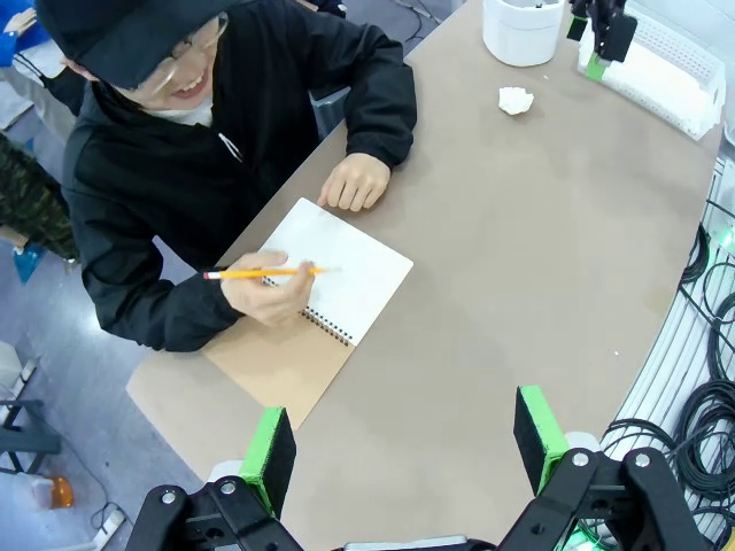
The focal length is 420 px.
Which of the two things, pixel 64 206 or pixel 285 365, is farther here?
pixel 64 206

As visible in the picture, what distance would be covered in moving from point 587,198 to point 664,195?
0.15m

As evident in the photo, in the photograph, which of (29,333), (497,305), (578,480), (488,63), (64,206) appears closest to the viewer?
(578,480)

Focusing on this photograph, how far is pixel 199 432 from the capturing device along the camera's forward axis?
548mm

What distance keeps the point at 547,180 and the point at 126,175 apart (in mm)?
610

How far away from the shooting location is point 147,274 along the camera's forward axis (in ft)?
1.89

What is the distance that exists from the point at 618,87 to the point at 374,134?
0.46 m

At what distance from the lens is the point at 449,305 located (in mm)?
545

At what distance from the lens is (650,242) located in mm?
520

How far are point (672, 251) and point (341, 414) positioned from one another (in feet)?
1.78

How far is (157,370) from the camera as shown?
589mm

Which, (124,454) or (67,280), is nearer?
(124,454)

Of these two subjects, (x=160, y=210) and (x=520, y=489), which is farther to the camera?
(x=160, y=210)

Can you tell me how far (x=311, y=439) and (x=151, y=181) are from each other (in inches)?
16.57

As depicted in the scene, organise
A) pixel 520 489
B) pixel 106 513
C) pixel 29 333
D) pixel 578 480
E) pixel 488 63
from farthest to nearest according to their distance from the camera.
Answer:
pixel 29 333, pixel 106 513, pixel 488 63, pixel 520 489, pixel 578 480

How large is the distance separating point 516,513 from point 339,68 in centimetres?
70.8

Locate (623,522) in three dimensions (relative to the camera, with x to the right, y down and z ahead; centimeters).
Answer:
(6.4, 6.0, 7.7)

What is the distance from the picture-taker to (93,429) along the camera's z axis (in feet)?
4.98

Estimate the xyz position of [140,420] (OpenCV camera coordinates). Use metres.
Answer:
(-0.946, 0.583, 1.493)

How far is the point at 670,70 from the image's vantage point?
23.68 inches

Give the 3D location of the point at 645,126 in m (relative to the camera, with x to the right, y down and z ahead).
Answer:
(0.489, -0.271, 0.576)

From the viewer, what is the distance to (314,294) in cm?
57.9

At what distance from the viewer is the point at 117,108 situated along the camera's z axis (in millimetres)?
452
